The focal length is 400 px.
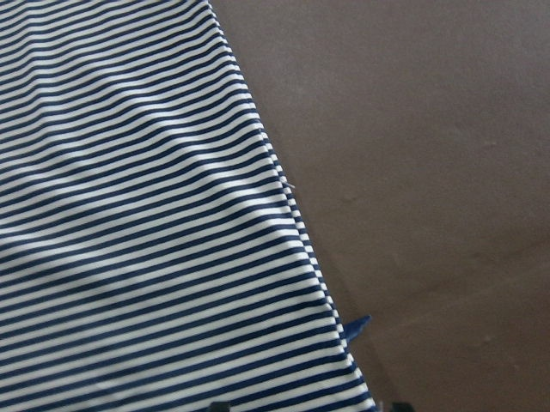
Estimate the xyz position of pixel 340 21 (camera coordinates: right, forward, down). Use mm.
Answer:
(36, 221, -102)

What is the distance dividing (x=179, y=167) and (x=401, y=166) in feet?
0.372

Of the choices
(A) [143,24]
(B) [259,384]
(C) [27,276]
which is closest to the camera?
(B) [259,384]

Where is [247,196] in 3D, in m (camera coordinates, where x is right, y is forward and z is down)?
(-0.014, 0.195, -0.004)

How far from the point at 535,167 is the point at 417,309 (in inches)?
3.54

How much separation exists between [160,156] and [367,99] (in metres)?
0.113

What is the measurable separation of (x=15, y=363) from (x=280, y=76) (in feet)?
0.649

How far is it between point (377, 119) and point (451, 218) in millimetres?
61

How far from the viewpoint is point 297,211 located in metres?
0.195

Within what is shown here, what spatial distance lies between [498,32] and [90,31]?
22.9 centimetres

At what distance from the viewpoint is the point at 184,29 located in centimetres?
22.8

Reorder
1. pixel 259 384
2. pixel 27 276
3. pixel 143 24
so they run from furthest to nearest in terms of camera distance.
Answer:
pixel 143 24 → pixel 27 276 → pixel 259 384

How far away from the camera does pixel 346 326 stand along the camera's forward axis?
183 millimetres

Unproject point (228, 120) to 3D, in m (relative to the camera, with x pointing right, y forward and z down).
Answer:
(-0.025, 0.209, -0.044)

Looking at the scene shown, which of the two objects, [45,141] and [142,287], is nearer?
[142,287]

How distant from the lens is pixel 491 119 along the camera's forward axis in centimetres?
19.9

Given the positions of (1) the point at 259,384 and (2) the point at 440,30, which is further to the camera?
(2) the point at 440,30

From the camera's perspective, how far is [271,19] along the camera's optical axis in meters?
0.226

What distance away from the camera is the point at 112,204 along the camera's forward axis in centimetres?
20.6

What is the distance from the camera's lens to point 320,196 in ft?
0.653

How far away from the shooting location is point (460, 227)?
188mm

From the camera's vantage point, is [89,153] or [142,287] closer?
[142,287]

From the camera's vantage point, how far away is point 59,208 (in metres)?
0.208
